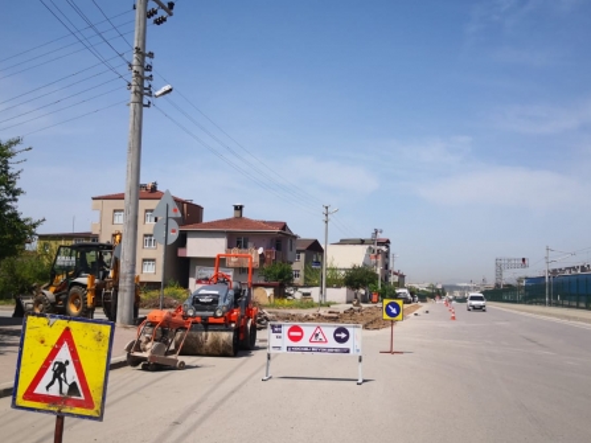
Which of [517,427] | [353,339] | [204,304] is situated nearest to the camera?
[517,427]

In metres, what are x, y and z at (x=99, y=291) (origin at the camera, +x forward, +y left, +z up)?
(21.32, 6.30, -2.26)

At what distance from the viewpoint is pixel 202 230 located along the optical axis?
62.4m

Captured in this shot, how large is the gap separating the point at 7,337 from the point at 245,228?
4708cm

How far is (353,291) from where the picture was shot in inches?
3060

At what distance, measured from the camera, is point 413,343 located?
20294 mm

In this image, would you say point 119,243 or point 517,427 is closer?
point 517,427

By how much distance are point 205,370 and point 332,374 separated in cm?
246

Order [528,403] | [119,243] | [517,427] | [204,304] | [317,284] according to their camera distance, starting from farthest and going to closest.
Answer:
[317,284], [119,243], [204,304], [528,403], [517,427]

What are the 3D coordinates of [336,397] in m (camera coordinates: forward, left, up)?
(10.06, -0.63, -2.70)

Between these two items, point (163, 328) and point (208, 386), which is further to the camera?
point (163, 328)

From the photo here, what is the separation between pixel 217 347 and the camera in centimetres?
1486

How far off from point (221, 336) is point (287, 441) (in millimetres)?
7848

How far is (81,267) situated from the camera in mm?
22169

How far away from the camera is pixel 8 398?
9446mm

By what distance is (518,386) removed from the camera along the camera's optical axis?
1114 cm

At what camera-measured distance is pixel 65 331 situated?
498 cm

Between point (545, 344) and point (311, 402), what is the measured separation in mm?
13234

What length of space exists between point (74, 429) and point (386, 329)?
20.6 m

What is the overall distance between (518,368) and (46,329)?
1129 cm

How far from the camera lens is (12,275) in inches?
1480

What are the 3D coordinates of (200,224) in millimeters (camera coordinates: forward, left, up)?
(63905, 9229, -253)

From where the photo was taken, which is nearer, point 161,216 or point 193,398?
point 193,398
